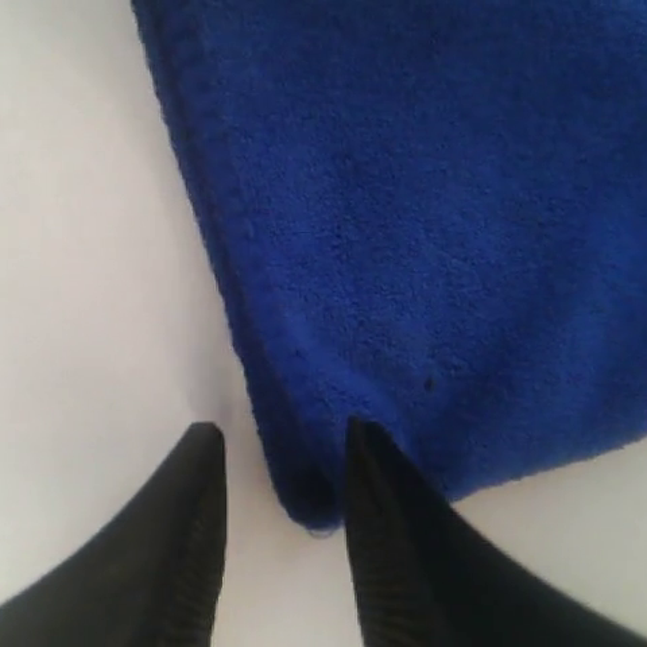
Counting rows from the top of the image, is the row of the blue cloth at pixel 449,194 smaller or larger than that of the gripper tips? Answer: The row number is smaller for the blue cloth at pixel 449,194.
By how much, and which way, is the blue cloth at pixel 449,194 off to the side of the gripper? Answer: Roughly 33 mm right.
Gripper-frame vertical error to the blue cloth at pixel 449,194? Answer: You'd move 44 mm up.
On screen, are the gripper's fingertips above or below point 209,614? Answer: In the photo, the gripper's fingertips are above point 209,614.
